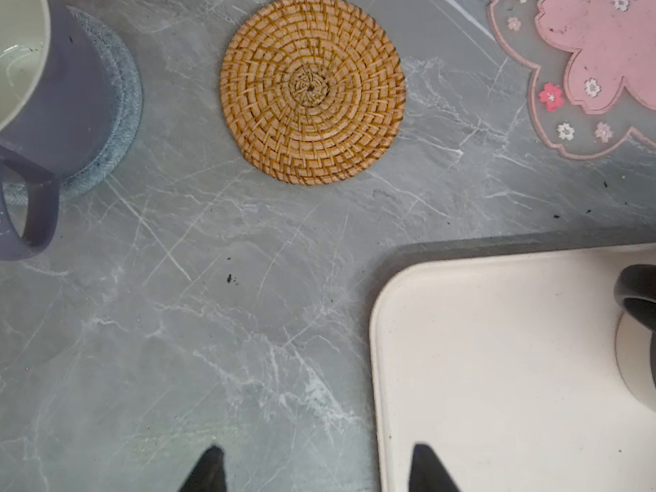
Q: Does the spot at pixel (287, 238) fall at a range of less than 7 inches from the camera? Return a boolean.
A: false
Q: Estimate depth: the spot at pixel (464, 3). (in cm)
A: about 28.3 centimetres
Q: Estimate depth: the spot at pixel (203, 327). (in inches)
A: about 10.4 inches
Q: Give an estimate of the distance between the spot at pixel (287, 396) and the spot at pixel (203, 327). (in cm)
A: about 5.8 centimetres
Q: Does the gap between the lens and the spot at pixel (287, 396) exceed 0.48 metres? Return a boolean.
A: false
